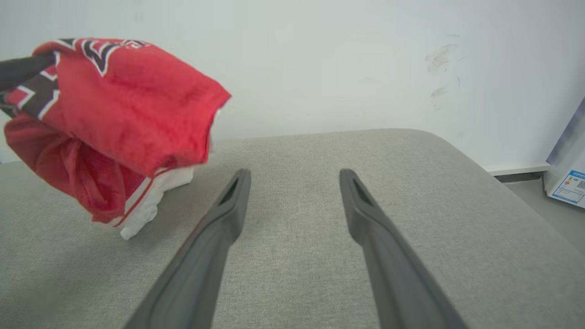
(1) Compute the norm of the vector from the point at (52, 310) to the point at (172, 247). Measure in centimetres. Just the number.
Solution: 12.1
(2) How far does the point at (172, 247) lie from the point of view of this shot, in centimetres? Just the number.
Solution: 24.8
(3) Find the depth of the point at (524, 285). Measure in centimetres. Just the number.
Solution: 20.3
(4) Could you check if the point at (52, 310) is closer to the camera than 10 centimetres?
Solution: No.
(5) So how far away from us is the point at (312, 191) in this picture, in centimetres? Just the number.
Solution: 31.5
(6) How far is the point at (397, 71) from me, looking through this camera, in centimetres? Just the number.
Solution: 58.7
